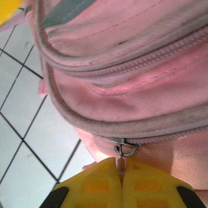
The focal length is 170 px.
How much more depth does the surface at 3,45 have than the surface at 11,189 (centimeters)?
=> approx. 12.4cm
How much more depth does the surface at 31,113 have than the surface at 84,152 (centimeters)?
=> approx. 7.3cm
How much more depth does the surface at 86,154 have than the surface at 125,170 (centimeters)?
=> approx. 13.5cm
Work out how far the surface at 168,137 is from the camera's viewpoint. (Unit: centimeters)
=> approx. 8.0cm
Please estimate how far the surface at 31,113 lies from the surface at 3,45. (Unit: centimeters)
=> approx. 20.8cm
